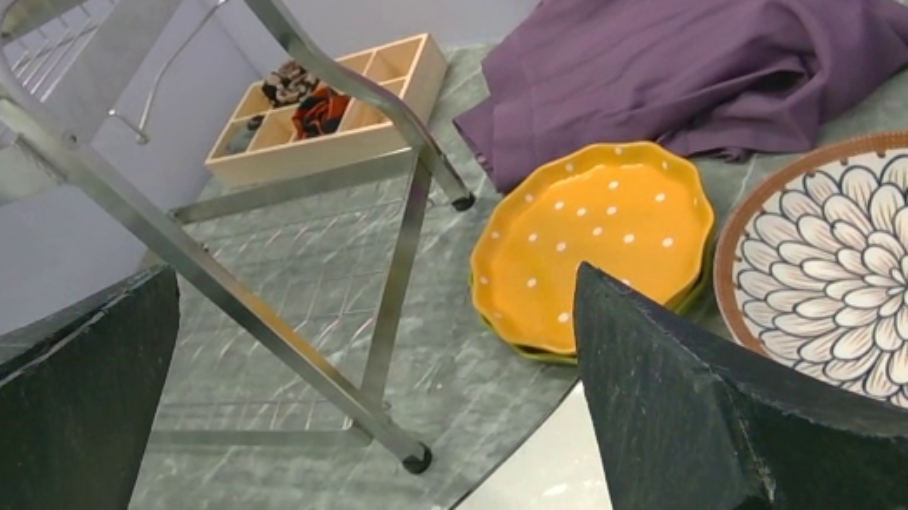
If the orange dotted plate at pixel (623, 209) is the target, which direction of camera turn would worsen the aim, left or right?

left

If you stood in front of the camera looking at it, would the brown-patterned plate at pixel (828, 253) be on your left?

yes

